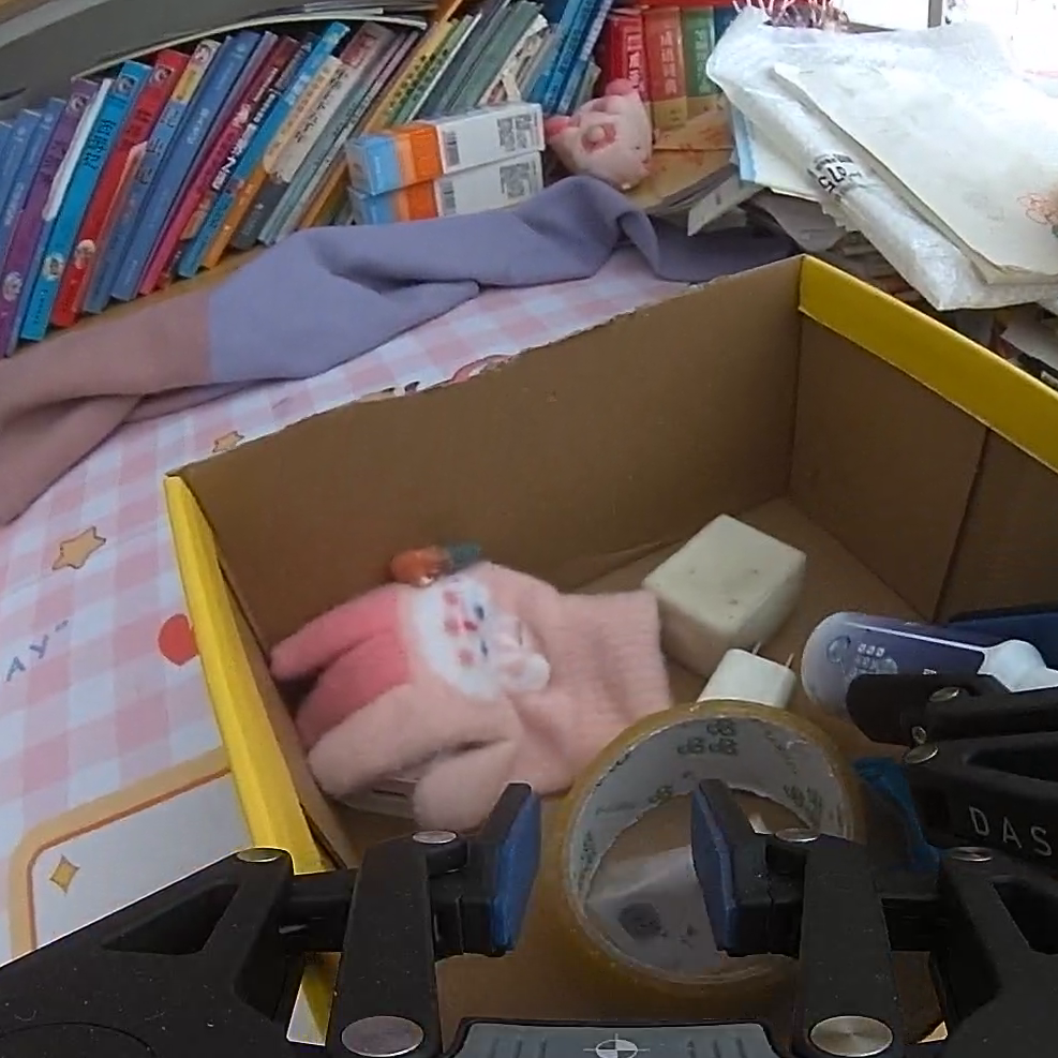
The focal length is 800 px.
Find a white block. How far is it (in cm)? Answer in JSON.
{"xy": [726, 583], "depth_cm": 28.0}
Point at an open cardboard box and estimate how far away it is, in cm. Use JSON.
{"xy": [994, 374], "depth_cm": 22.2}
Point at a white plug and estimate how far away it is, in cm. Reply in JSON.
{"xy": [747, 680], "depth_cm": 25.3}
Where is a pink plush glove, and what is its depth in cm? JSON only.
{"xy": [458, 664], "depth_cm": 24.1}
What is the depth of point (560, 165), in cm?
57.2
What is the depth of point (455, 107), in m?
0.533
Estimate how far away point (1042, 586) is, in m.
0.238
